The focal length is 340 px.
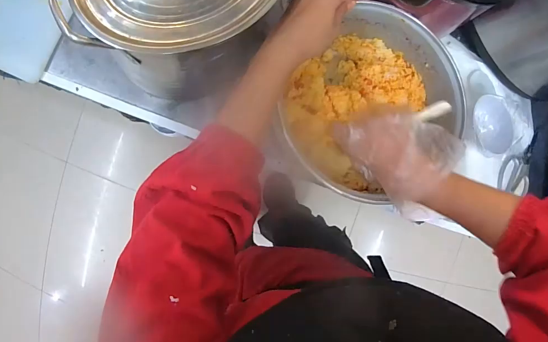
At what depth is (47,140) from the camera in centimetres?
114.4

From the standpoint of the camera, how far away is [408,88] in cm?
43.8

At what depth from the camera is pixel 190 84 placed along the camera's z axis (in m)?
0.436

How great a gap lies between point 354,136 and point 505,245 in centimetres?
19.5

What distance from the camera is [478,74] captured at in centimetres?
52.0

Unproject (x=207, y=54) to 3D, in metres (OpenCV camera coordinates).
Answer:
(-0.085, -0.145, 0.407)

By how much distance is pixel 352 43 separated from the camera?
0.452 m

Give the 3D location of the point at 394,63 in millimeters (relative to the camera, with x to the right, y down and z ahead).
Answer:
(168, -150, 443)

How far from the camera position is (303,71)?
440 mm

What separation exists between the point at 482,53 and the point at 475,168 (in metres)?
0.212

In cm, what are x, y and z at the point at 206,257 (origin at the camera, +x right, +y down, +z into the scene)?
(-5.5, 7.0, 27.0)

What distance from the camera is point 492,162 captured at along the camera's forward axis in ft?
1.701

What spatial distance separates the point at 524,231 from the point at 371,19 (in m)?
0.307

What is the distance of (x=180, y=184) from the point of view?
0.264m

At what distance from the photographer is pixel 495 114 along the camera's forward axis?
502mm
